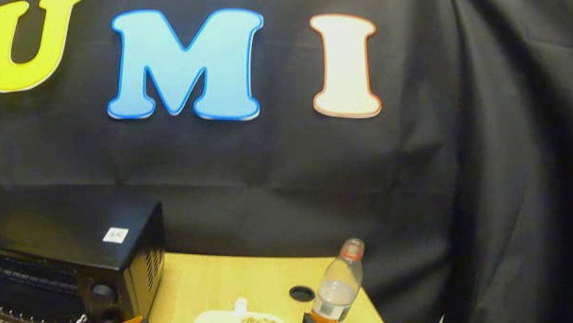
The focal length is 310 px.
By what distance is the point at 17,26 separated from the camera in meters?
0.443

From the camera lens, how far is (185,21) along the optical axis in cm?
58.6

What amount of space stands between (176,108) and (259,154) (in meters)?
0.217

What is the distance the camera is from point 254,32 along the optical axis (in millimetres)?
626

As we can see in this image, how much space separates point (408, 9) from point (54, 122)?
3.169ft

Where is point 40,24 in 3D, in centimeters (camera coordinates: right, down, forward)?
(-54.6, -40.6, 46.6)

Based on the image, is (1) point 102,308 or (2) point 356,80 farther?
(2) point 356,80

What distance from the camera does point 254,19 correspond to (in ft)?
2.036

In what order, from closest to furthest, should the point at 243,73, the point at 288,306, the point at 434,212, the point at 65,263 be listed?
1. the point at 65,263
2. the point at 288,306
3. the point at 243,73
4. the point at 434,212

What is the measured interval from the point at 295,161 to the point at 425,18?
2.002 ft

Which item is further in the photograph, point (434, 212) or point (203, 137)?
point (434, 212)

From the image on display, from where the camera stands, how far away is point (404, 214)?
758mm

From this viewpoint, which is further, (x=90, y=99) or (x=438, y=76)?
(x=438, y=76)

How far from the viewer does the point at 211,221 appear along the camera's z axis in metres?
0.666

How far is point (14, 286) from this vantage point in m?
0.352

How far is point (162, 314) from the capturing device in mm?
433

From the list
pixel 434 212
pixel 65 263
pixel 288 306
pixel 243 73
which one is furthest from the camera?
pixel 434 212

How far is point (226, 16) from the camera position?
23.84 inches

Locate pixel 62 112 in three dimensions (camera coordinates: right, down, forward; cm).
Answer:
(-49.6, -14.4, 54.2)

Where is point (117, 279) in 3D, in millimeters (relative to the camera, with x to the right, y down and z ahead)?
(-201, 162, 299)

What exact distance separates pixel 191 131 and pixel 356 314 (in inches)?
21.94

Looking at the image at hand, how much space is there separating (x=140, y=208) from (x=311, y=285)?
0.388 m

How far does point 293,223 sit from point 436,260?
0.438 meters
